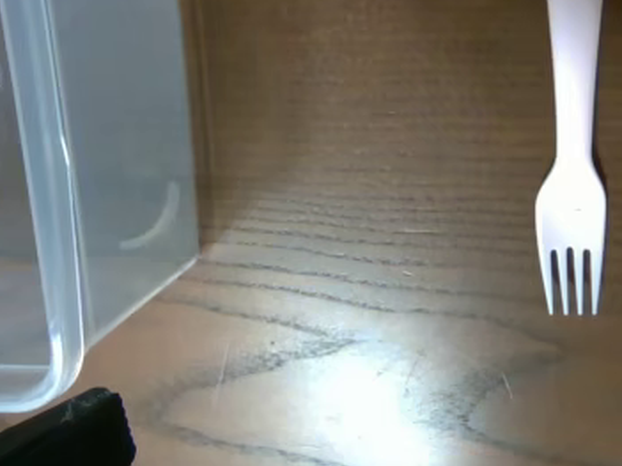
does the point at [295, 252] sit further than 0.4 meters away from the lens
no

How distant is the point at [188, 93] from the point at [612, 257], in m? Tell me briefly.
It's about 0.177 meters.

depth from camera for the point at [449, 293]
Give it in m. Tell me briefly.
0.226 meters or so.

Measure the point at [309, 321] to the point at [449, 293], straight line. Give it in m. Tell me briefly.
Around 0.060 meters.

